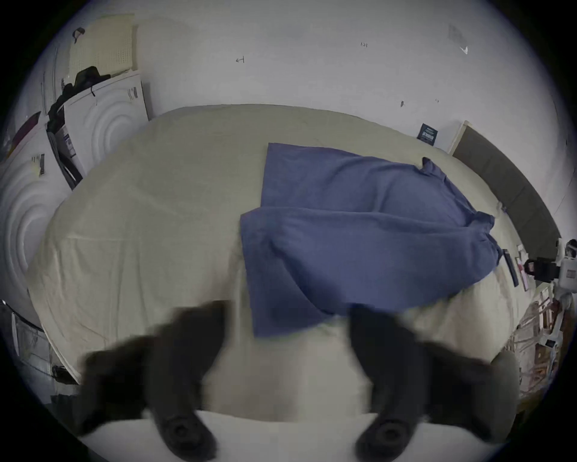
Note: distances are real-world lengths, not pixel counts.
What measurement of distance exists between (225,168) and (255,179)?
72 millimetres

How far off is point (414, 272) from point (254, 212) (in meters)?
0.240

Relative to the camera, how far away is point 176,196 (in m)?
0.242

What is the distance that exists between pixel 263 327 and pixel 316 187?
22.1 cm

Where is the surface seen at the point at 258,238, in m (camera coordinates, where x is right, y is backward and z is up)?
(-0.037, -0.206, -0.009)

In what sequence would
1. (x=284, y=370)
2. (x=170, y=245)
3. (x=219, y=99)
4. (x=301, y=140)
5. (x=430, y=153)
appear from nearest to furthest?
(x=284, y=370)
(x=170, y=245)
(x=301, y=140)
(x=430, y=153)
(x=219, y=99)

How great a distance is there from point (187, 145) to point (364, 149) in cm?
50.0

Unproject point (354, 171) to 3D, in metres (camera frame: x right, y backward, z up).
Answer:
(0.133, -0.317, 0.122)

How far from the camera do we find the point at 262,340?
144 mm

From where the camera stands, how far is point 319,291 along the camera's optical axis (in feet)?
0.532

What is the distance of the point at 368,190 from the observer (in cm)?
28.9

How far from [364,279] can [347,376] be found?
0.110 metres

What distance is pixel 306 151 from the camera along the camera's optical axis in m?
0.343

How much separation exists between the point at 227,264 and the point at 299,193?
0.153 meters

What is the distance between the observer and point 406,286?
17.9 centimetres

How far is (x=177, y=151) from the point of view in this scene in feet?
1.109

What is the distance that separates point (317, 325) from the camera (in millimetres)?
155

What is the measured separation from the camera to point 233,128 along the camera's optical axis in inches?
17.36

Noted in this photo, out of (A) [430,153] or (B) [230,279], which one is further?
(A) [430,153]

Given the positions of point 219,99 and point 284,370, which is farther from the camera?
point 219,99

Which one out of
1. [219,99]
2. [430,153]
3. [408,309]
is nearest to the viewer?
[408,309]

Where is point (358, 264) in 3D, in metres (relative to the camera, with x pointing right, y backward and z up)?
(0.082, -0.188, -0.039)

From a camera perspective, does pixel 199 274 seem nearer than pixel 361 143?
Yes
